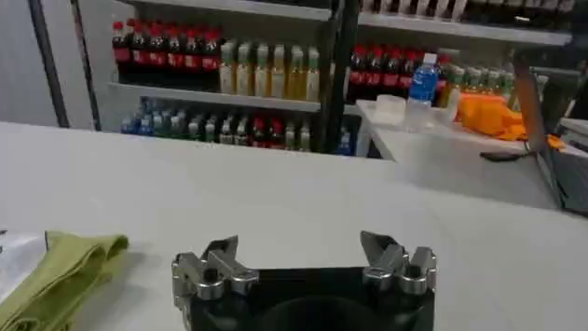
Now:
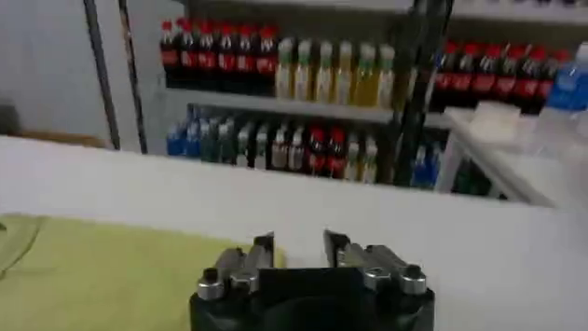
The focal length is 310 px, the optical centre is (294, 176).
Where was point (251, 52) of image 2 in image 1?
[197, 52]
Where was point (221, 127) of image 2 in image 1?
[173, 118]
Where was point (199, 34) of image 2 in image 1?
[149, 34]
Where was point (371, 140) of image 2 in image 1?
[304, 128]
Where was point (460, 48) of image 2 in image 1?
[370, 50]
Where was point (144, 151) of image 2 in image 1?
hidden
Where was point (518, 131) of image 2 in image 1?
[405, 118]
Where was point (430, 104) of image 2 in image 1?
[347, 98]
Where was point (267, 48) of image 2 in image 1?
[211, 49]
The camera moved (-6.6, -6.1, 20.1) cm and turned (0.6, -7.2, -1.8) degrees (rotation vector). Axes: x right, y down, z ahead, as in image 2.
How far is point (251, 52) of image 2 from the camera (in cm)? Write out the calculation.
In image 1: (197, 52)
Lens distortion: small
Without the rotation = (197, 52) rotated by (-0.6, 7.2, 1.8) degrees = (242, 57)
Parallax in x = 242 − 251 = -9 px, too small to triangulate
Depth by eye ≈ 108.1 cm
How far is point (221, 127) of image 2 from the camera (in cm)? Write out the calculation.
In image 1: (173, 118)
Lens distortion: small
Without the rotation = (173, 118) rotated by (-0.6, 7.2, 1.8) degrees = (218, 121)
Parallax in y = 121 − 127 = -6 px, too small to triangulate
Depth by eye ≈ 120.6 cm
